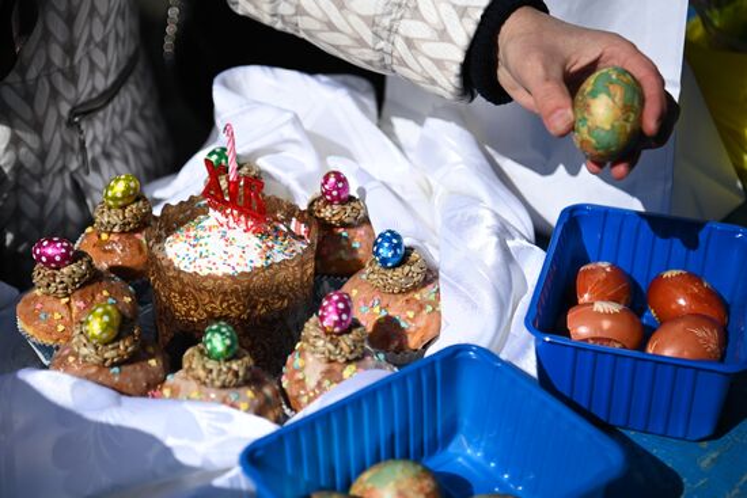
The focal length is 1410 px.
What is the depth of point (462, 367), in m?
0.840
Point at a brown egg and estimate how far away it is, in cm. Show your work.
Location: (683, 297)
Edges: (648, 289), (725, 307)
Apparent span = sqrt((725 - 648)^2 + (307 - 289)^2) = 79 px
Physical span: about 5.2 cm
Depth = focal length * physical span / apparent span = 1410 * 5.2 / 79 = 92.8 cm
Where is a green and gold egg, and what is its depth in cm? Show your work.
Location: (607, 114)
Edges: (596, 160), (618, 68)
Apparent span = sqrt((618 - 596)^2 + (160 - 68)^2) = 95 px
Physical span: about 5.7 cm
Depth = focal length * physical span / apparent span = 1410 * 5.7 / 95 = 84.6 cm
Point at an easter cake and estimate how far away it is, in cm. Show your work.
Location: (234, 266)
Edges: (209, 158), (264, 369)
Apparent span = sqrt((264 - 209)^2 + (369 - 158)^2) = 218 px
Physical span: about 13.9 cm
Depth = focal length * physical span / apparent span = 1410 * 13.9 / 218 = 89.9 cm
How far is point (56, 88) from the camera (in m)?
1.013
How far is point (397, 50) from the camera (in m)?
0.987
